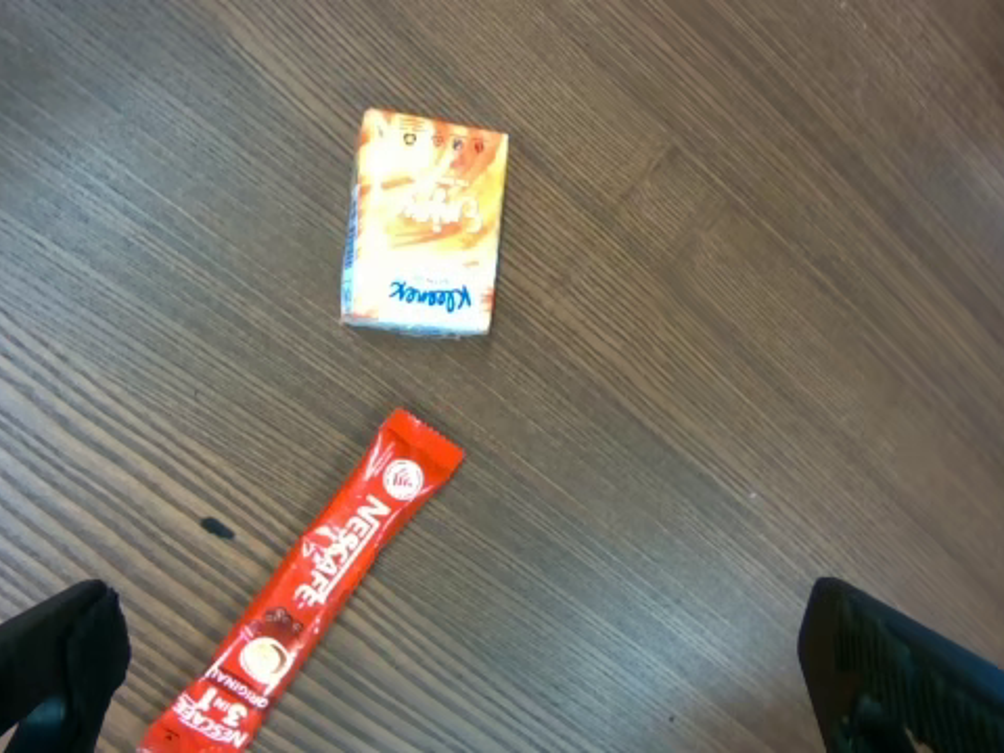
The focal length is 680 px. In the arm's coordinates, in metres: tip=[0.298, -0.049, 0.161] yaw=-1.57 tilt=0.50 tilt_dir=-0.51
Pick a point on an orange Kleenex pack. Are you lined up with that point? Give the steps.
Orange Kleenex pack: pixel (427, 189)
Spot straight below the gripper: (343, 454)
Error right in the image ≈ 0.026 m
Error up in the image ≈ 0.097 m
Image right, in the arm's axes = (cos(yaw), sin(yaw)) = (cos(-1.57), sin(-1.57)) = (0.001, -1.000)
Image up, in the arm's axes = (-sin(yaw), cos(yaw)) = (1.000, 0.001)
Move = error right * image right + error up * image up = 0.026 * (0.001, -1.000) + 0.097 * (1.000, 0.001) = (0.097, -0.026) m
New position = tip + move = (0.298, -0.049) + (0.097, -0.026) = (0.395, -0.075) m
Distance to move = sqrt(0.097^2 + (-0.026)^2) = 0.100 m
Lined up (within 0.02 m)? 0.100 >= 0.02, so no
